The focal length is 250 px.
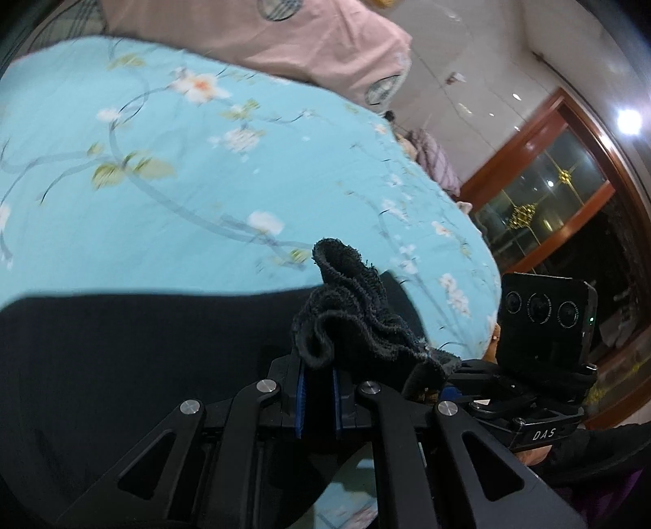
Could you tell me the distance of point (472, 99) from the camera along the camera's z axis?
119.7cm

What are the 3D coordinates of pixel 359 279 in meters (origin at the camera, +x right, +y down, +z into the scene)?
(0.019, 0.003, 0.122)

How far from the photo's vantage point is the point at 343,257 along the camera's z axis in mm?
123

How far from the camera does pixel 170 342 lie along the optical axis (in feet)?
0.40

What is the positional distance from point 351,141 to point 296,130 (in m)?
0.15

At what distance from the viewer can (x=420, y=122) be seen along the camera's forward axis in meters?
1.33

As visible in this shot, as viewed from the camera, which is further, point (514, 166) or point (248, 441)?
point (514, 166)

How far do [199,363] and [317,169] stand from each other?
0.28 m

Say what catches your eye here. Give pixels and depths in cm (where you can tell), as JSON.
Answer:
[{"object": "blue floral bedspread", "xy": [204, 183], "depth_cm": 20.9}, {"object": "wooden-framed glass door", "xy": [549, 195]}, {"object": "black pants", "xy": [122, 358], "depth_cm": 9.8}]

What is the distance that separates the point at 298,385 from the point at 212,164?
0.776ft

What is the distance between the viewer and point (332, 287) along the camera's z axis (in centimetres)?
11.8

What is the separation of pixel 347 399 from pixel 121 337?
0.12 meters

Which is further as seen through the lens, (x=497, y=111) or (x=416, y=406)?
(x=497, y=111)

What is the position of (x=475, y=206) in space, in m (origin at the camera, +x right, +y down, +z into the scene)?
(1.236, -0.531, 1.681)

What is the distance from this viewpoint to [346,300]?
115 millimetres

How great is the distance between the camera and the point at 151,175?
0.574 ft

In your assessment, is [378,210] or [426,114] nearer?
[378,210]

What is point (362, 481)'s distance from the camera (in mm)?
140
